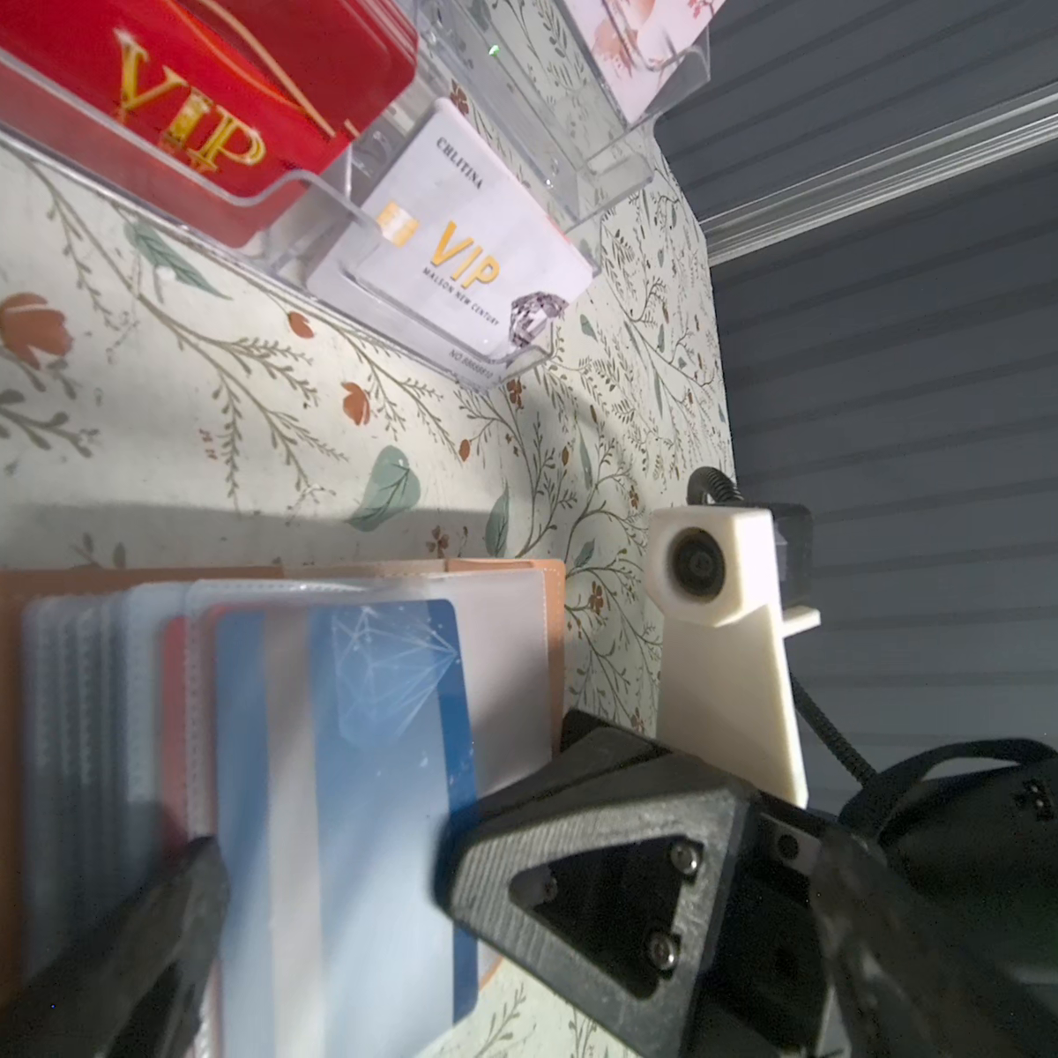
1. To get to the blue VIP card near (341, 696), which way along the depth axis does the white card near (471, 258) move, closer to the camera or farther from it?
closer
2. To get to the white card near (471, 258), what vertical direction in the photo does the blue VIP card near (341, 696) need to move in?
up
3. Is the white card near (471, 258) narrow enough for the fingers, given they open to 2 centimetres?
Nope.
4. Picture the camera frozen in place: which way must the blue VIP card near (341, 696) move to reach the horizontal centre of the image?
right
